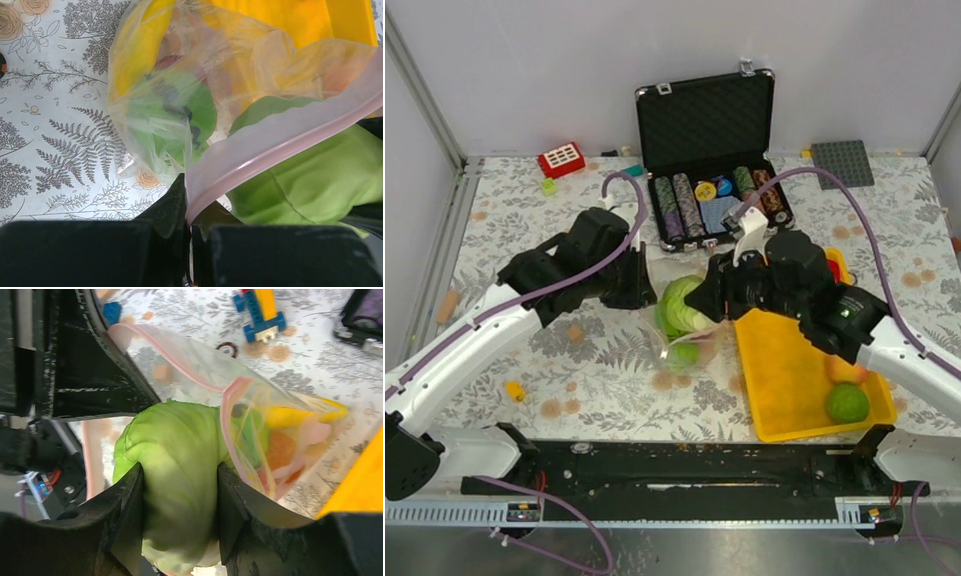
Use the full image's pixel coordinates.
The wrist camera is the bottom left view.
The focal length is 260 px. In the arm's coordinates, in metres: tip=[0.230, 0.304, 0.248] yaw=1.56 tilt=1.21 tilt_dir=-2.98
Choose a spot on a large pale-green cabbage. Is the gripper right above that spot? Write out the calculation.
Large pale-green cabbage: pixel (177, 450)
Going straight down, the gripper lands at: (181, 467)
Offset right in the image ≈ 0.009 m
Offset up in the image ≈ 0.004 m
Image right, in the arm's axes = (cos(yaw), sin(yaw)) = (cos(1.56), sin(1.56)) = (0.011, 1.000)
Image up, in the arm's axes = (-sin(yaw), cos(yaw)) = (-1.000, 0.011)
Move = offset right × image right + offset up × image up = 0.009 × (0.011, 1.000) + 0.004 × (-1.000, 0.011) = (-0.004, 0.009) m
New position = tip + move = (0.230, 0.304) + (-0.004, 0.009) = (0.226, 0.313) m
Distance to move = √((-0.004)² + 0.009²) = 0.010 m
Lined up (within 0.02 m)? 0.010 < 0.02, so yes
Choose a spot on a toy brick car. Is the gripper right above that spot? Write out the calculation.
Toy brick car: pixel (261, 310)
Going straight down, the gripper lands at: (181, 467)
Offset right in the image ≈ 0.042 m
Offset up in the image ≈ 0.251 m
Image right, in the arm's axes = (cos(yaw), sin(yaw)) = (cos(1.56), sin(1.56)) = (0.011, 1.000)
Image up, in the arm's axes = (-sin(yaw), cos(yaw)) = (-1.000, 0.011)
Move = offset right × image right + offset up × image up = 0.042 × (0.011, 1.000) + 0.251 × (-1.000, 0.011) = (-0.251, 0.045) m
New position = tip + move = (0.230, 0.304) + (-0.251, 0.045) = (-0.021, 0.349) m
Distance to move = √((-0.251)² + 0.045²) = 0.255 m
Lined up (within 0.02 m)? 0.255 ≥ 0.02, so no
